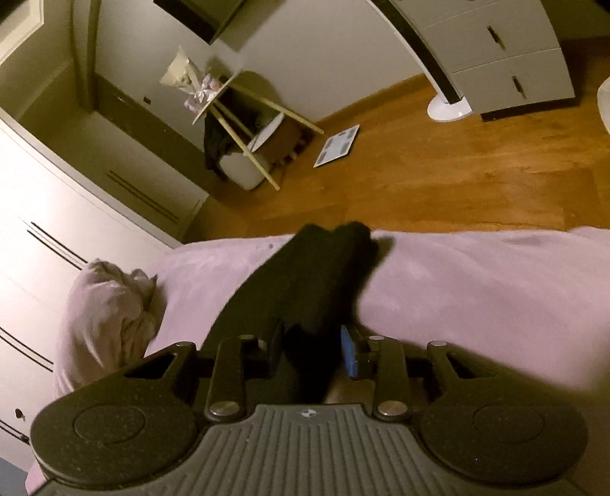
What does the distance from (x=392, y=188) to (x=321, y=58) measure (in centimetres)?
86.3

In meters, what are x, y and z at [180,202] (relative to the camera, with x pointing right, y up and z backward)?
(-1.574, 0.679, -3.182)

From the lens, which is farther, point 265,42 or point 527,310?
point 265,42

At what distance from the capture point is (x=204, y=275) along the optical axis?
1.276ft

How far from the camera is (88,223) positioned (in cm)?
143.8

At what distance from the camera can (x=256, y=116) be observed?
5.834ft

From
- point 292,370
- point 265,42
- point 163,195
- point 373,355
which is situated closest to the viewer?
point 373,355

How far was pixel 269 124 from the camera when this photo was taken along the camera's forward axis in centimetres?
169.5

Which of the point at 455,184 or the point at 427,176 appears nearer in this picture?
the point at 455,184

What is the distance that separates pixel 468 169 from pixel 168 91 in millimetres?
2269

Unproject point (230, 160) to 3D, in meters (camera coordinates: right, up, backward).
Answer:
(-0.550, 0.679, -1.837)

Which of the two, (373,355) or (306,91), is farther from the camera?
(306,91)

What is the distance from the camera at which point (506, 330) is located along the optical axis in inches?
3.36

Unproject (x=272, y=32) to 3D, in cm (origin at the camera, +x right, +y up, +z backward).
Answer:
(-19.7, 119.6, -114.0)

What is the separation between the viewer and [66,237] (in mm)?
1340

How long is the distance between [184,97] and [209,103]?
0.79m

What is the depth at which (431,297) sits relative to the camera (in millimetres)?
123

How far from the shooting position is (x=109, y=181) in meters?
2.60

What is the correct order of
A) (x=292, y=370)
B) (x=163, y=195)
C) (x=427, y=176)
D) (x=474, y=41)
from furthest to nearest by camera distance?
(x=163, y=195)
(x=427, y=176)
(x=474, y=41)
(x=292, y=370)

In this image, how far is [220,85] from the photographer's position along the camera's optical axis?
133.7cm

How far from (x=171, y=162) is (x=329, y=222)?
9.010ft

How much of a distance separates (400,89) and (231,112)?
104.9cm

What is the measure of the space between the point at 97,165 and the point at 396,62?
10.564 feet
